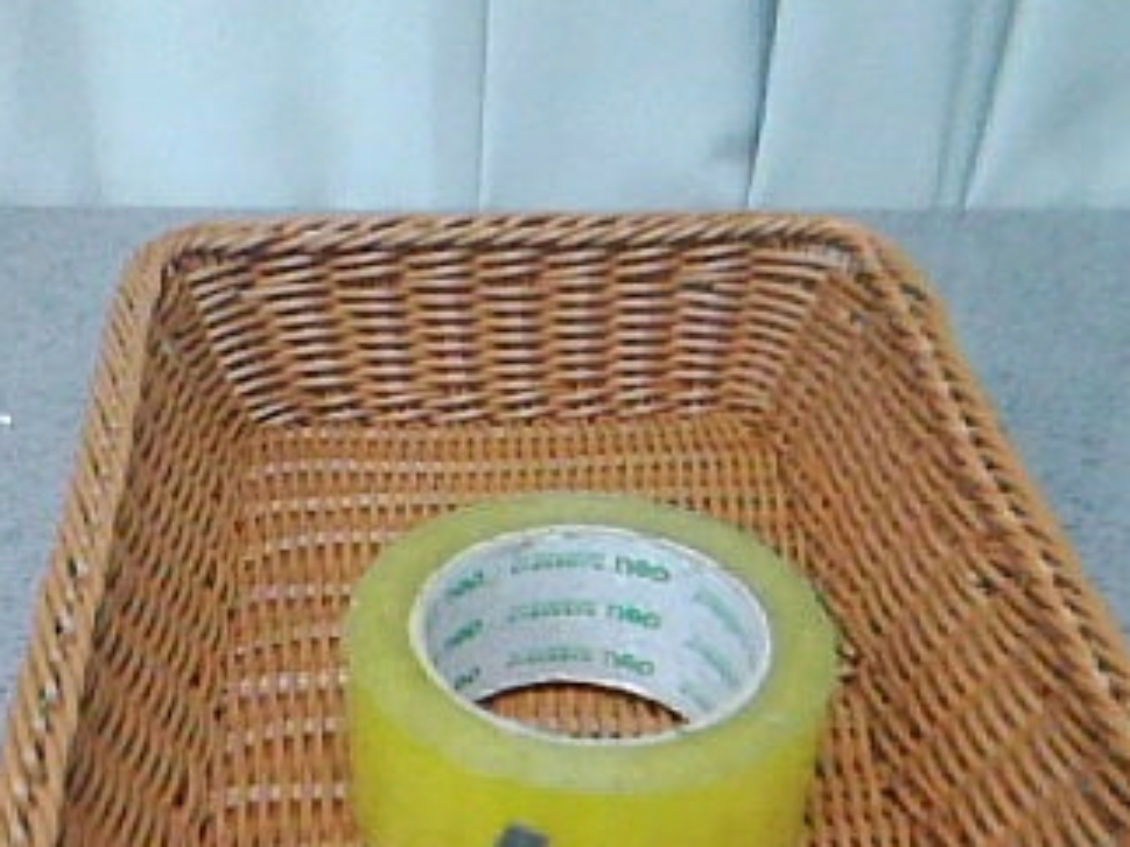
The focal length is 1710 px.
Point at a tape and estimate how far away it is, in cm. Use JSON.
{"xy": [655, 603], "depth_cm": 41.6}
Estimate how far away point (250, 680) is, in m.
0.45
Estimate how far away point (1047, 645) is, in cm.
39.2
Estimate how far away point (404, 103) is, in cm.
70.0
